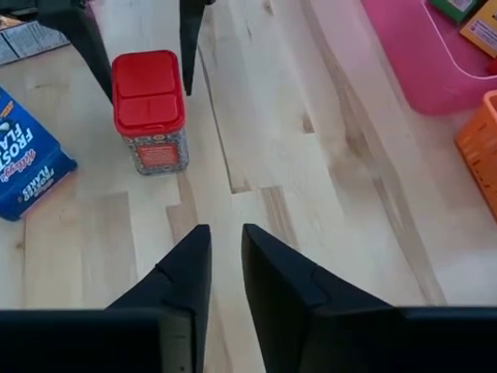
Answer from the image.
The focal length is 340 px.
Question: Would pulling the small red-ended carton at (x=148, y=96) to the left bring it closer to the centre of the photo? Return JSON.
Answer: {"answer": "no"}

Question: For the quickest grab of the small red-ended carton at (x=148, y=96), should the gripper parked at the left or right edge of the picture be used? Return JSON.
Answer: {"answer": "left"}

